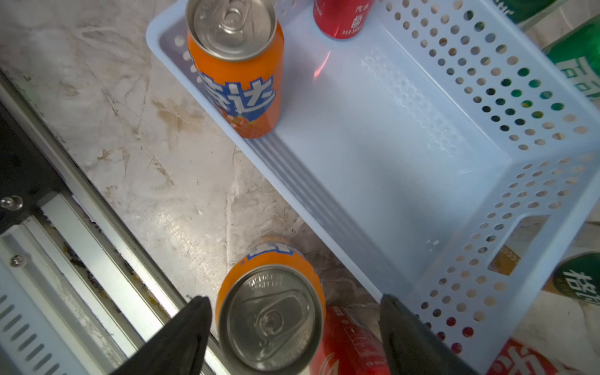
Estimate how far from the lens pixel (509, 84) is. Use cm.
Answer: 22.0 cm
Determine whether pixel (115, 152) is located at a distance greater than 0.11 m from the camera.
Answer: yes
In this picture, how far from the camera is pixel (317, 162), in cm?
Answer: 24.1 cm
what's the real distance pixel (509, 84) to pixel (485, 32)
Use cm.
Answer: 5.8 cm
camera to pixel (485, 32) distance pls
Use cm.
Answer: 20.4 cm
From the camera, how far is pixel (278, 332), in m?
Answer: 0.107 m
